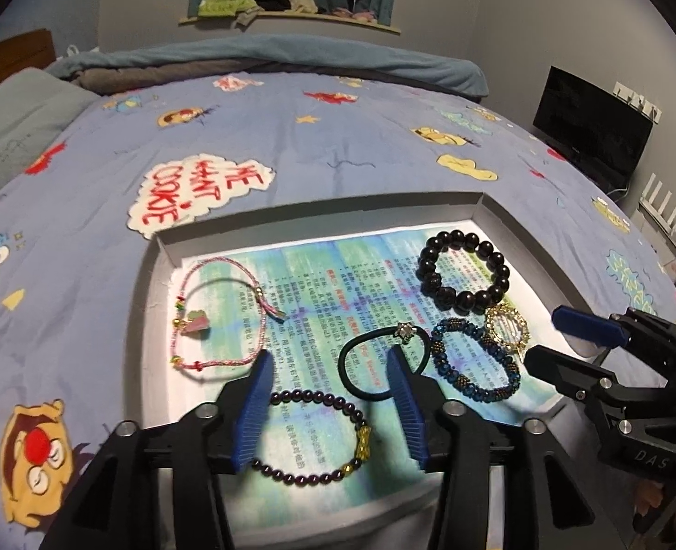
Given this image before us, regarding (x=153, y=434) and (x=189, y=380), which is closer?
(x=153, y=434)

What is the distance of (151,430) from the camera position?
0.07 m

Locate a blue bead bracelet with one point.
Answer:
(475, 361)

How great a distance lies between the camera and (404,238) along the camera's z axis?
0.24m

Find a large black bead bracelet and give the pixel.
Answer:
[463,277]

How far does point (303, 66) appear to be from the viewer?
81.4cm

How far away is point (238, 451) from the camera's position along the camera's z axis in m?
0.06

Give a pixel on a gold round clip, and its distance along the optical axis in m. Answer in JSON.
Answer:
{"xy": [507, 327], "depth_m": 0.182}

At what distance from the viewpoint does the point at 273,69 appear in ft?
2.62

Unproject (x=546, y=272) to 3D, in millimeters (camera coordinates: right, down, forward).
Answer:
(179, -4, 198)

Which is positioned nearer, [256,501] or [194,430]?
[194,430]

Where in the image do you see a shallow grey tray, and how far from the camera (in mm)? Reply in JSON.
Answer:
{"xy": [509, 223], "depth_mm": 230}

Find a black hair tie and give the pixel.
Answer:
[378, 365]

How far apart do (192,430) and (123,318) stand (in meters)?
0.14

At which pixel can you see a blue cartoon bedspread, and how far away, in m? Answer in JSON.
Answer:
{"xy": [332, 131], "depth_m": 0.409}

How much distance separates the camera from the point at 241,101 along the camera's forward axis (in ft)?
1.65

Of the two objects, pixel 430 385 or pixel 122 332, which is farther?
pixel 122 332

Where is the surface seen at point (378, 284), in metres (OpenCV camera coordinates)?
(0.028, 0.006, 0.199)

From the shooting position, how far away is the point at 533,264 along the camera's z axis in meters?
0.21

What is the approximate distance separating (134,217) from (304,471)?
250 millimetres

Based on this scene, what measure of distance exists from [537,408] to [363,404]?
0.389 feet

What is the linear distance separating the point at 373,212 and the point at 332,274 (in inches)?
2.54

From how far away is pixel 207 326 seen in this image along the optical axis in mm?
157
